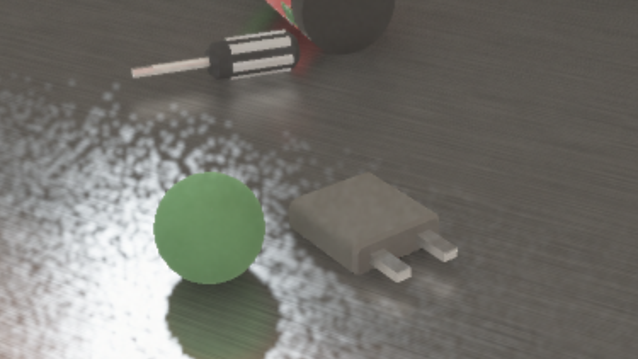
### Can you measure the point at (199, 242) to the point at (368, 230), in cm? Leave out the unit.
6.5

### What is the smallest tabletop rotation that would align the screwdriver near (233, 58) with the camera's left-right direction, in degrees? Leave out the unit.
20

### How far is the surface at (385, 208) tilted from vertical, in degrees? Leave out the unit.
90

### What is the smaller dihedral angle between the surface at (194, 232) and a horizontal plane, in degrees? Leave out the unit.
64

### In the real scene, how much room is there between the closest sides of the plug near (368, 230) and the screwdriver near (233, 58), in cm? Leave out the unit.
12.9

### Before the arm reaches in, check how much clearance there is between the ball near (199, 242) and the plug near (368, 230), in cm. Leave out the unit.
2.0

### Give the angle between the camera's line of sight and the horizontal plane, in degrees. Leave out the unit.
29

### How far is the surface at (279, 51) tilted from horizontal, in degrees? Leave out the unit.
68

